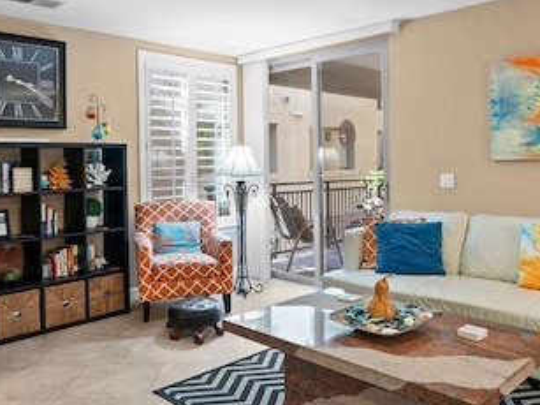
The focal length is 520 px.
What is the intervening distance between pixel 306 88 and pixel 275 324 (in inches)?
129

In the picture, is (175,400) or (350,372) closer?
(350,372)

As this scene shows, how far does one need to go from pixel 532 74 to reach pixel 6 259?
4.26 metres

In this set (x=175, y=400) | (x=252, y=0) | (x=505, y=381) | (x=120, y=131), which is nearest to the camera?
(x=505, y=381)

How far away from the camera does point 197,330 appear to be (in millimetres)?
3937

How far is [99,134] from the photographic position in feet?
15.4

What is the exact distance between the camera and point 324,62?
520cm

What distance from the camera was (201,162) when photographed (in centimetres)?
557

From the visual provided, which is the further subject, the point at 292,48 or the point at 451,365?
the point at 292,48

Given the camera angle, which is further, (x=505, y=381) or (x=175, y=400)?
(x=175, y=400)

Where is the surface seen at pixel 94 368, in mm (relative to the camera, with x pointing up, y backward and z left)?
(-1063, -3525, 1132)

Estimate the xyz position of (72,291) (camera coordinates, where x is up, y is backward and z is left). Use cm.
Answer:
(-71, -439, 160)

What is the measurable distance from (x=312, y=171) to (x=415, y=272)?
1.93 m

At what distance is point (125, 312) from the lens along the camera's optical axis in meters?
4.73

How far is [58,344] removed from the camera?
4000 millimetres

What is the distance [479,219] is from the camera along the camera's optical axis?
3853 mm

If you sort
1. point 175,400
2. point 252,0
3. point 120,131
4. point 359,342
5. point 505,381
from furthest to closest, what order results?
point 120,131 → point 252,0 → point 175,400 → point 359,342 → point 505,381

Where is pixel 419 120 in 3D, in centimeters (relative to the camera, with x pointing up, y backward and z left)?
(71, -441, -129)

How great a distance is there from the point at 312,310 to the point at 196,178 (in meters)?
2.85

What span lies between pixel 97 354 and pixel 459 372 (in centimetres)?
259

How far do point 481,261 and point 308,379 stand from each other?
1701mm

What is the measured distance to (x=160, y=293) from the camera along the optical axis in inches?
174

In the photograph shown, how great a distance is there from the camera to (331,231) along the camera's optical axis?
5.47 m
